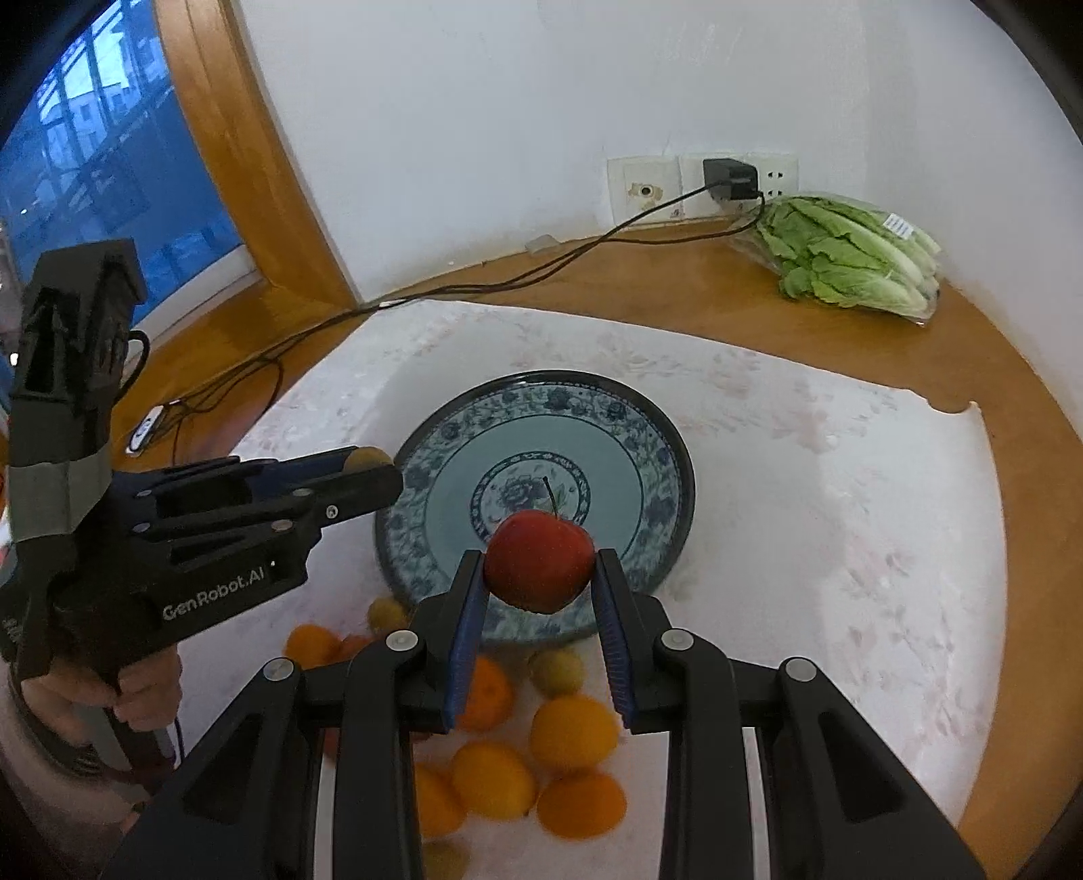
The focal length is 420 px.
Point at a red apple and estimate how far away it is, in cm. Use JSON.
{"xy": [540, 570], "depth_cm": 10.3}
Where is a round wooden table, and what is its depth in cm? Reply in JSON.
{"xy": [880, 353], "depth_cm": 25.5}
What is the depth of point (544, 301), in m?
0.377
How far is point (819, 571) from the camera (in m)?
0.171
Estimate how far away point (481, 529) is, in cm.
22.6
